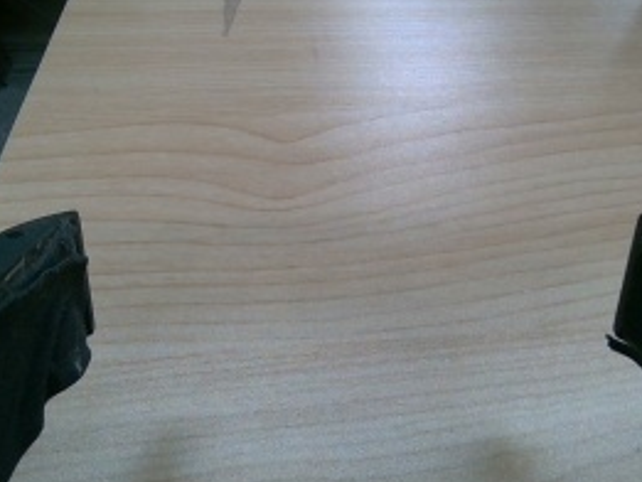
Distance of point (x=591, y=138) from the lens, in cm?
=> I'd say 17.9 centimeters.
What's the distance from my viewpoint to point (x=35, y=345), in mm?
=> Close to 72 millimeters.
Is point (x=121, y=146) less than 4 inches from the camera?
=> no
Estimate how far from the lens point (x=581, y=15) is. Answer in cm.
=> Close to 22.8 centimeters.
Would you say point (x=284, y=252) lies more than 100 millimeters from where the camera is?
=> yes
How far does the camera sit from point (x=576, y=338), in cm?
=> 13.3 centimeters.
